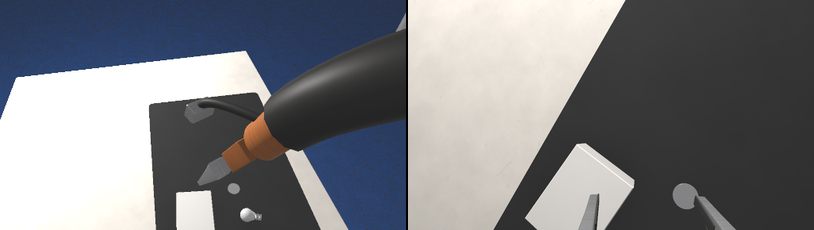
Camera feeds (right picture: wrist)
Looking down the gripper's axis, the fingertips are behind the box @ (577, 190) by 4 centimeters.
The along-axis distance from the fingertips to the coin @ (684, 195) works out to 5 centimeters.
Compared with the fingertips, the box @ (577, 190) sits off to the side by 5 centimeters to the left.
